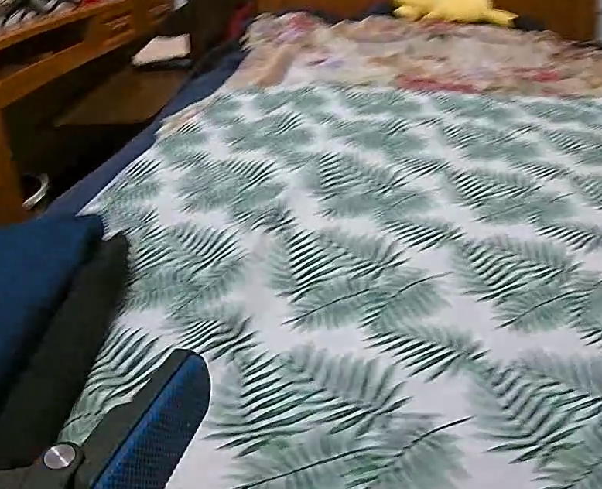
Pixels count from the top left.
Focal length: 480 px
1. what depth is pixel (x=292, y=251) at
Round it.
0.53 m
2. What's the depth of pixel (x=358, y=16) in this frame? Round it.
1.58 m
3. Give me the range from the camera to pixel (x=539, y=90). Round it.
1.03 m
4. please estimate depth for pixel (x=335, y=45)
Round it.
1.40 m
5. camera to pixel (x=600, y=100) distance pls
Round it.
0.94 m
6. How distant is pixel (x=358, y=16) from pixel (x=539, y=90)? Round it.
0.80 m
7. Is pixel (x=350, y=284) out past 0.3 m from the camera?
Yep
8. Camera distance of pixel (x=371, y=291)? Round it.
0.46 m
